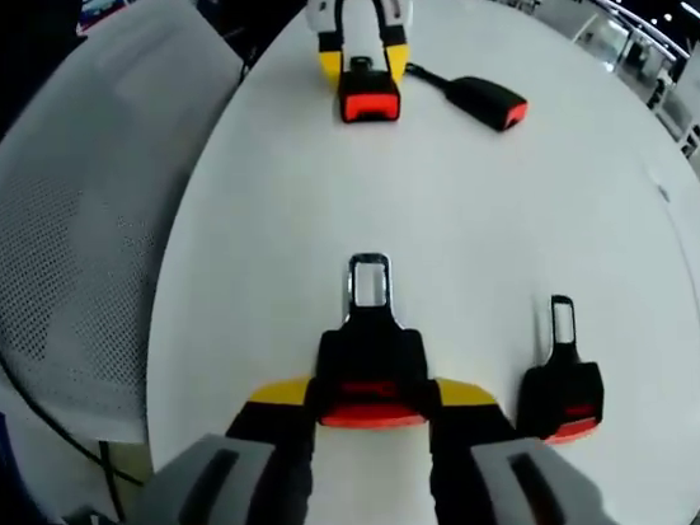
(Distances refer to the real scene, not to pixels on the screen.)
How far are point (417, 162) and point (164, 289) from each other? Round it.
Approx. 8 inches.
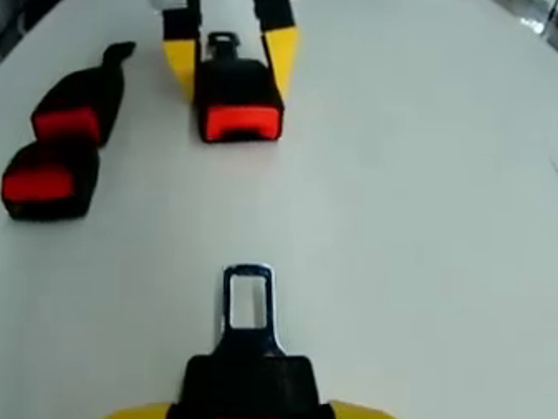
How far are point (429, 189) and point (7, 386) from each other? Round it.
Approx. 10 inches.
